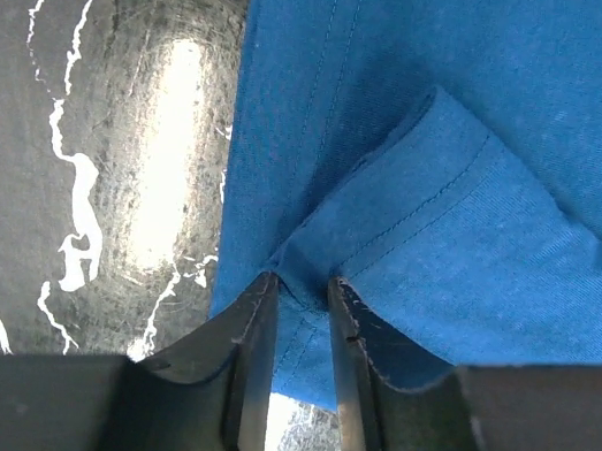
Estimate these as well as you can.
Compared with the spot at (x=378, y=330), the spot at (x=421, y=107) is farther from the lens by 0.9 in.
The distance between the lens and the spot at (x=509, y=358) is 6.2 in.
In the real scene, the spot at (x=42, y=188) and the spot at (x=421, y=107) are separated by 4.7 in, point to point.
The distance separating the spot at (x=509, y=358) and the spot at (x=398, y=265) is roughly 2.3 in.
The spot at (x=399, y=137) lies at roughly 4.8 in from the camera.
